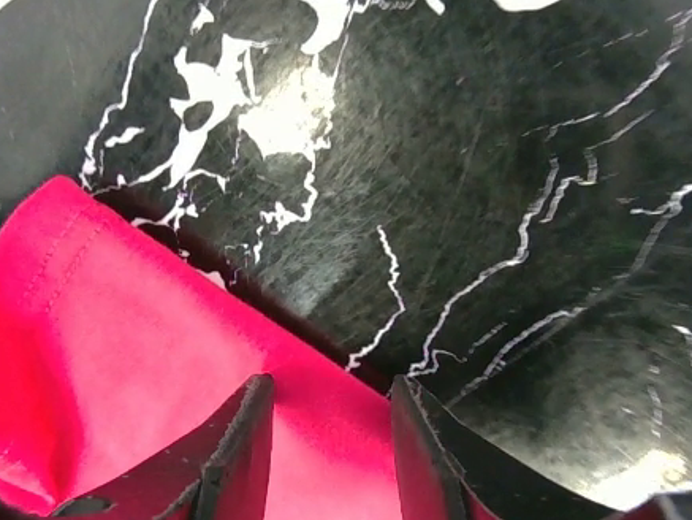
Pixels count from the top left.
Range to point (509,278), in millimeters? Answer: Roughly 142 mm.
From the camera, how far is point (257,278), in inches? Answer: About 6.3 in from the camera.
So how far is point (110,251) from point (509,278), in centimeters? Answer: I get 10.0 cm.
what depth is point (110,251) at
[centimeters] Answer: 15.9 cm.
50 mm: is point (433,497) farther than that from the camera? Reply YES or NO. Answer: YES
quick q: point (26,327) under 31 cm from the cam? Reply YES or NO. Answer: YES
